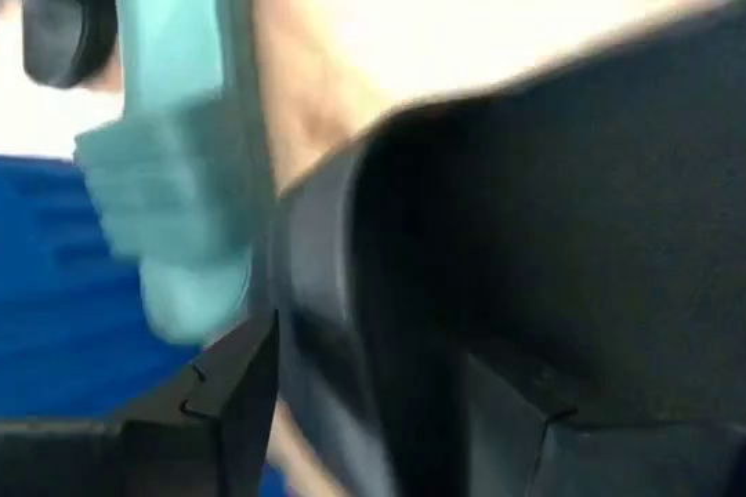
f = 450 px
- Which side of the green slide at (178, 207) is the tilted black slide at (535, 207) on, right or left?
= right
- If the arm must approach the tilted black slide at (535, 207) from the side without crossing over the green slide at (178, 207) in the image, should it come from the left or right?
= right
